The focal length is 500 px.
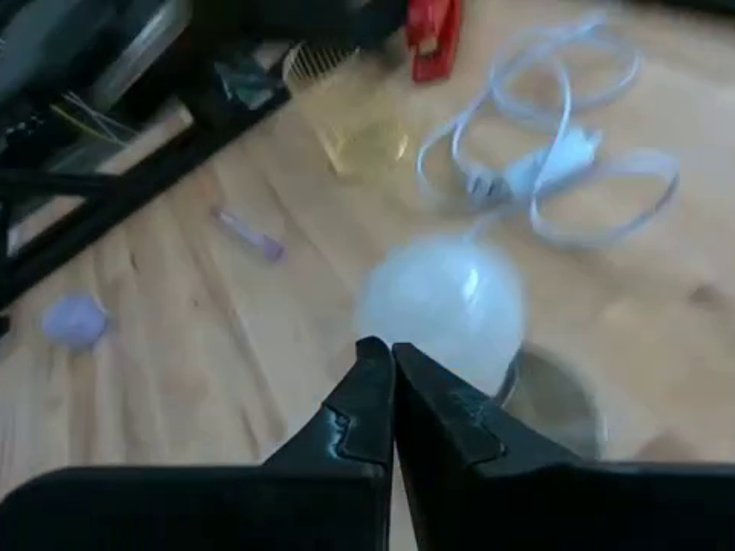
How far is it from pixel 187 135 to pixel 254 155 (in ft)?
0.391

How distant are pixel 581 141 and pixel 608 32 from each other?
0.165m

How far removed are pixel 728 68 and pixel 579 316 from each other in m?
0.232

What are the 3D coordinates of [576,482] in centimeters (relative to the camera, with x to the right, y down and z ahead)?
(1.5, 1.5, 3.7)

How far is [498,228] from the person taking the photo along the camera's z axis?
0.362 m

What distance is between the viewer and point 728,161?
324 mm

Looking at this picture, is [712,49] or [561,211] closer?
[561,211]

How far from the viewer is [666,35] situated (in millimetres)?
415

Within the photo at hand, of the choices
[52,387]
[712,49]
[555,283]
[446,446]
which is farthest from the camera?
[52,387]

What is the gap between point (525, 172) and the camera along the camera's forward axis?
358mm

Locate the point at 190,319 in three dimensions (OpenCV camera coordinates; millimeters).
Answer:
(-158, 39, 436)

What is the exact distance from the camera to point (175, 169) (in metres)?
0.593

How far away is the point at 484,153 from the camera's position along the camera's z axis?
0.414 m

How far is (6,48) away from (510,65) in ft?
3.227

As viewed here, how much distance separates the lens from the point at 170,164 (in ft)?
1.936

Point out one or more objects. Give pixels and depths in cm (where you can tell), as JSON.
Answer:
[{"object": "white coiled cable", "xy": [555, 146]}, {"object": "bulb", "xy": [443, 300], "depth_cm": 16.8}]

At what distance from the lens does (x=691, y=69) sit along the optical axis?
0.383m

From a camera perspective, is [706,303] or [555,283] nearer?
[706,303]
